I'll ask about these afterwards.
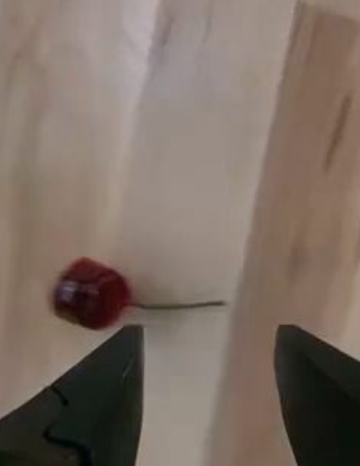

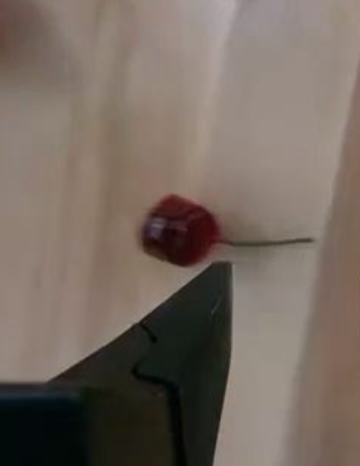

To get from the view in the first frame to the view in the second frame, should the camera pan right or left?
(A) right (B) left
(B)
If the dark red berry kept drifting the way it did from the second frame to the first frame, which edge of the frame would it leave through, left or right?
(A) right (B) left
(B)
